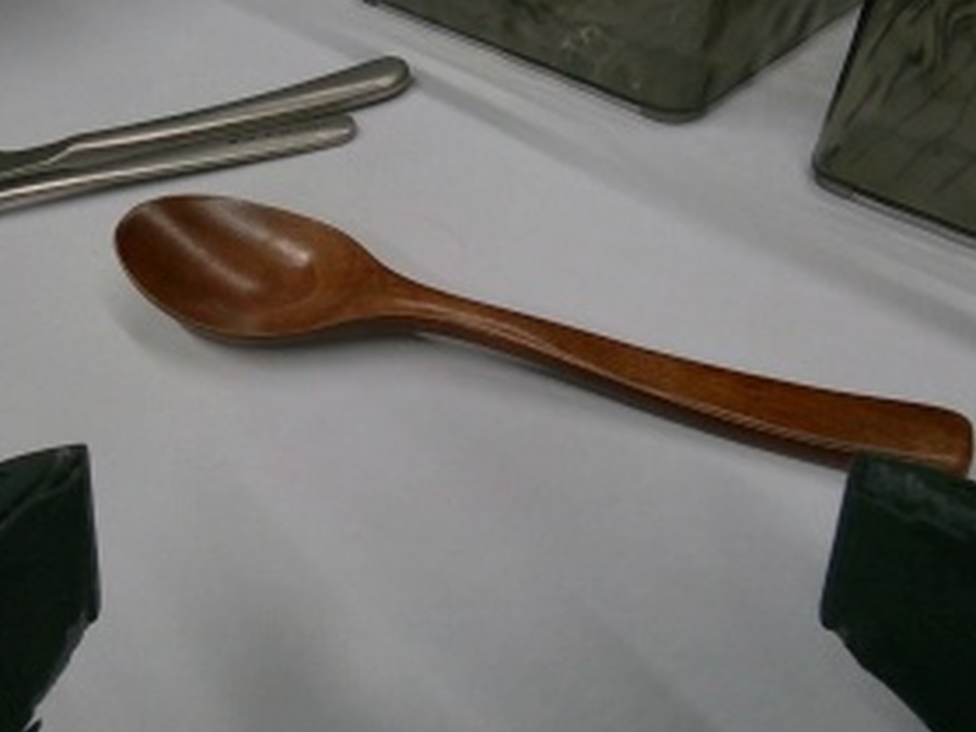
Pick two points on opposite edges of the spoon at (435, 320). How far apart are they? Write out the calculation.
Real size ≈ 17.6 cm
Opposite edges: (117, 241), (969, 454)
Apparent size = sqrt((969 - 117)^2 + (454 - 241)^2) = 878 px
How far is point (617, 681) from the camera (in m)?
0.118
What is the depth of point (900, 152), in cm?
16.8
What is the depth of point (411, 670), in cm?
12.3
